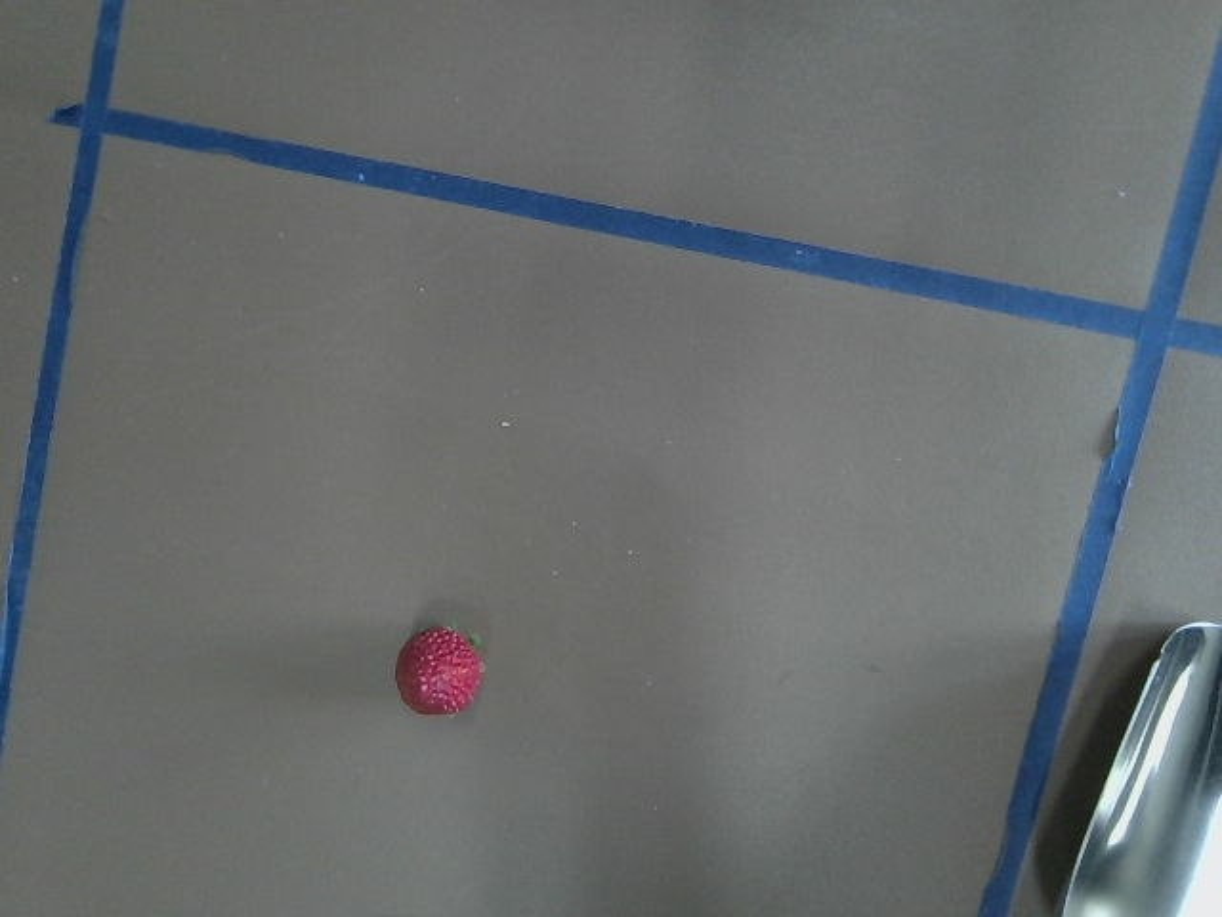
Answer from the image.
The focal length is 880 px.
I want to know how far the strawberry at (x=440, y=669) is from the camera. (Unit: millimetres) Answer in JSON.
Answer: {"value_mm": 314}
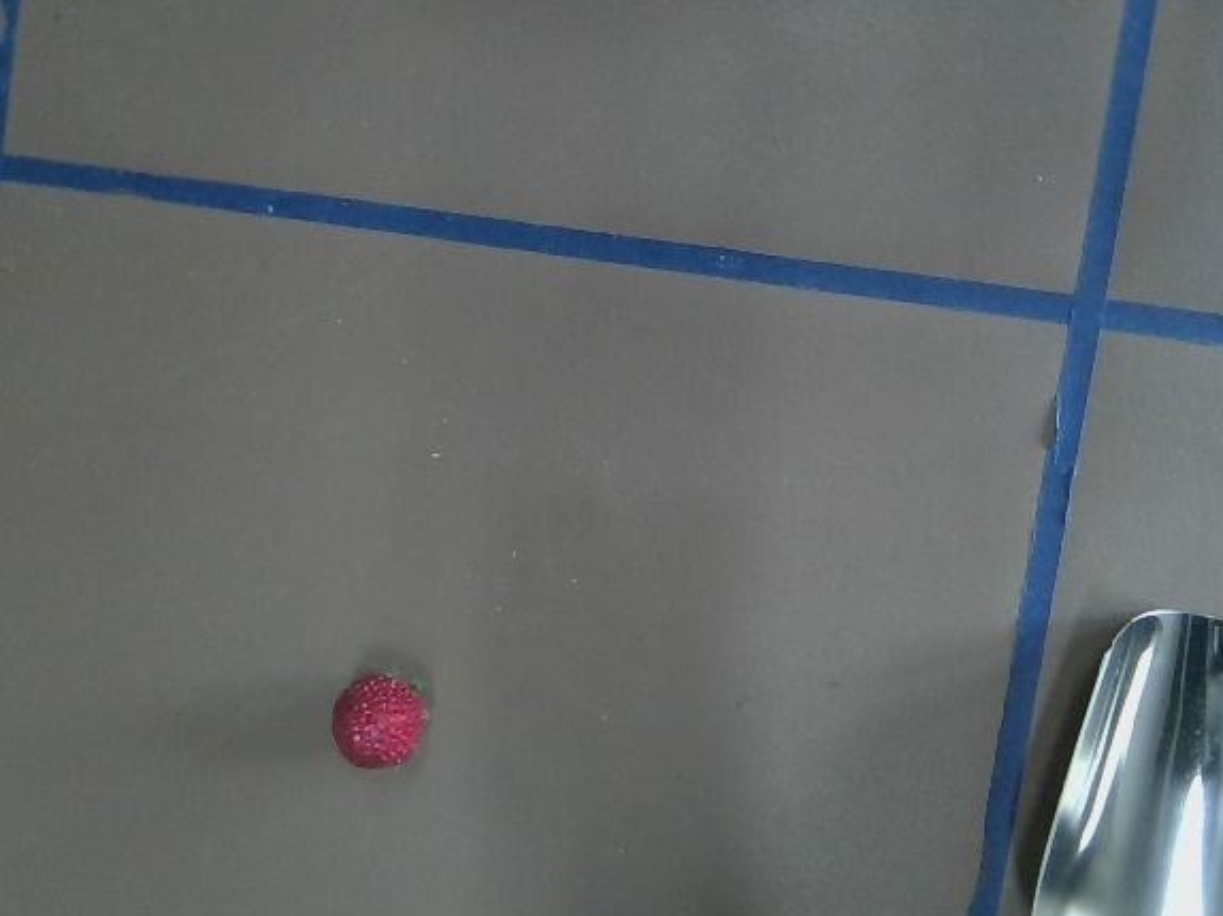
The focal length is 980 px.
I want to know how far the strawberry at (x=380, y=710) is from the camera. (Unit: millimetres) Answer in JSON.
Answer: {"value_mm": 333}
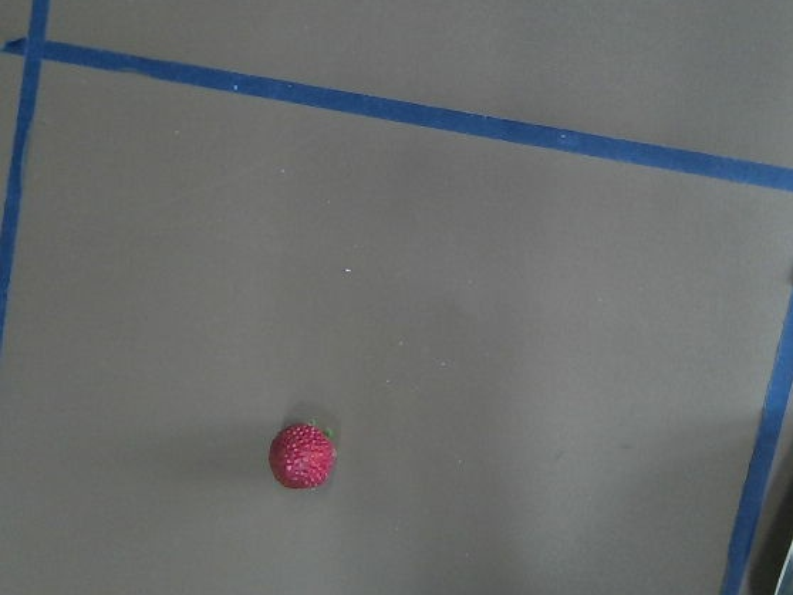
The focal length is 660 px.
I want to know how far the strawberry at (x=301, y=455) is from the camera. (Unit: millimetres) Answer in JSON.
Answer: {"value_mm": 312}
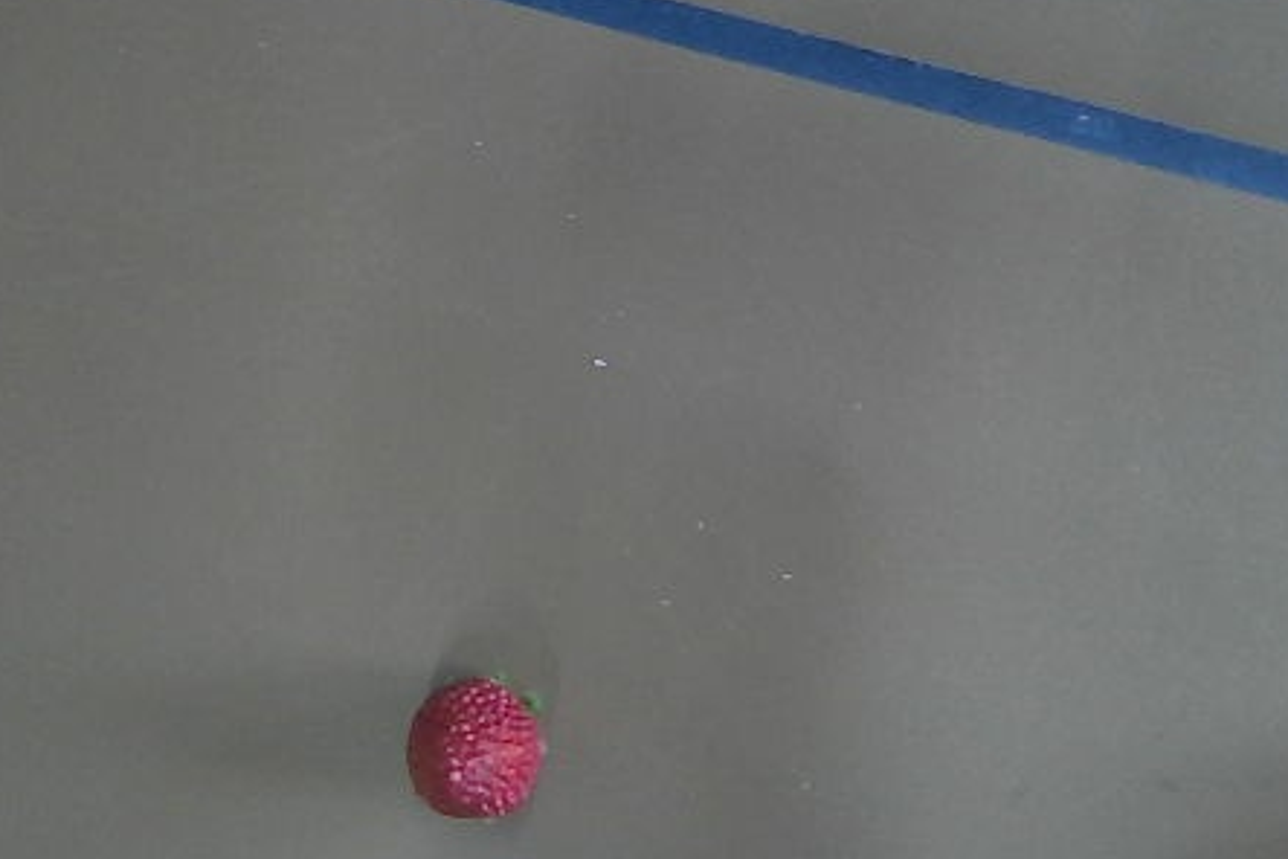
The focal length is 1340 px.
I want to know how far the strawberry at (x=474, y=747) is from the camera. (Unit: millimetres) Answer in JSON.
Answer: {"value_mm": 300}
